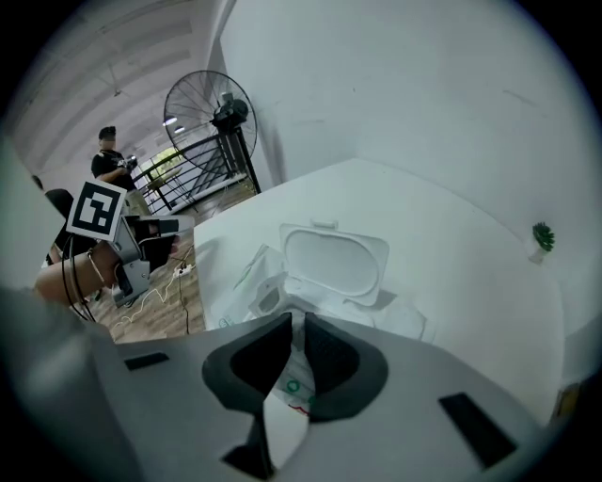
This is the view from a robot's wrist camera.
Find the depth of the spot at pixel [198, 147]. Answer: It's roughly 193.5 cm from the lens.
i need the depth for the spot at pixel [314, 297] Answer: Somewhere near 11.6 cm.
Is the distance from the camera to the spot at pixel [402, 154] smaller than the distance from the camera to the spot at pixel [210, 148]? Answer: yes
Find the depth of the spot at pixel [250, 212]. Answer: Its depth is about 30.7 cm.
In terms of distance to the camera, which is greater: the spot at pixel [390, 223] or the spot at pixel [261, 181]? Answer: The spot at pixel [261, 181] is the more distant one.
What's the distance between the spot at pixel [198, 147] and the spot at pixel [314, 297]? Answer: Around 315.1 cm.
